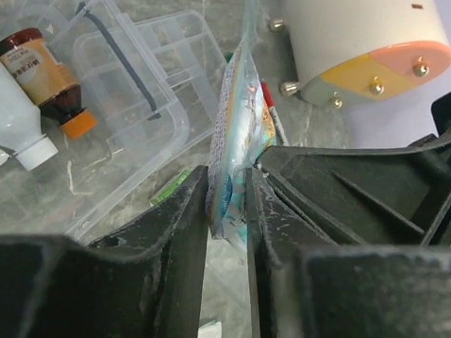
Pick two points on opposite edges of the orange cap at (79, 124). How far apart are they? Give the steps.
Real size ~ 2.9 cm
Opposite edges: (65, 134), (92, 116)
Size in the image = sqrt((92 - 65)**2 + (134 - 116)**2) = 32 px
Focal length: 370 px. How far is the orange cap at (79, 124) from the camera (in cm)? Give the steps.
Distance = focal length * real size / size in the image = 370 * 2.9 / 32 = 33.5 cm
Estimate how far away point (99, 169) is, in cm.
37.1
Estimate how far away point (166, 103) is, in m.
0.303
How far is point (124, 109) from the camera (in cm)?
40.9
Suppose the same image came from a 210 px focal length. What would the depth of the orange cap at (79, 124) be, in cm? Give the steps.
Distance = focal length * real size / size in the image = 210 * 2.9 / 32 = 19.0 cm
